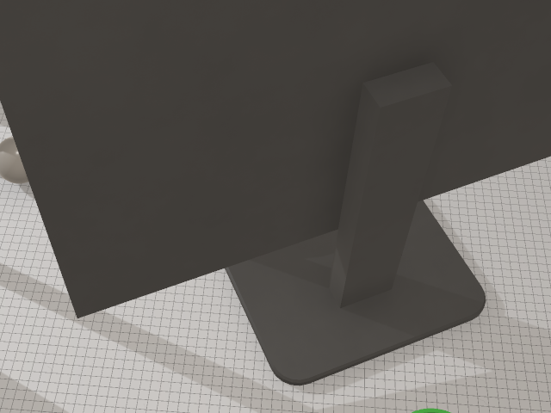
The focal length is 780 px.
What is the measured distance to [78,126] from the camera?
45.9cm

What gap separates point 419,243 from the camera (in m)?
0.785

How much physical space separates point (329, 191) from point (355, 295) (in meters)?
0.144

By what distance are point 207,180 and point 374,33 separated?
0.151 meters

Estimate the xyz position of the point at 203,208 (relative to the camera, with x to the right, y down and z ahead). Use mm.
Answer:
(-53, 2, 573)

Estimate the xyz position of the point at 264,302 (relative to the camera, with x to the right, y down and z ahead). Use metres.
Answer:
(-0.010, 0.090, 0.739)

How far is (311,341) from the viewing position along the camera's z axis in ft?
2.351

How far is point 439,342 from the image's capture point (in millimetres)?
731

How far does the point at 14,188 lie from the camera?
82.2 cm

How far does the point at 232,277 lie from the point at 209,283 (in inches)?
0.94

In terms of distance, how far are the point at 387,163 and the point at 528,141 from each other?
183 millimetres

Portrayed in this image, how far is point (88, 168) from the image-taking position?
48.9 cm

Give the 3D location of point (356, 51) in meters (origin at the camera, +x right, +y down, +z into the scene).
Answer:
(0.053, -0.101, 0.510)

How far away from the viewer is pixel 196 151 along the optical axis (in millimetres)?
521

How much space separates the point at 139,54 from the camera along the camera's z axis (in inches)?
17.17

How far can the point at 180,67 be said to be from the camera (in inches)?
17.97
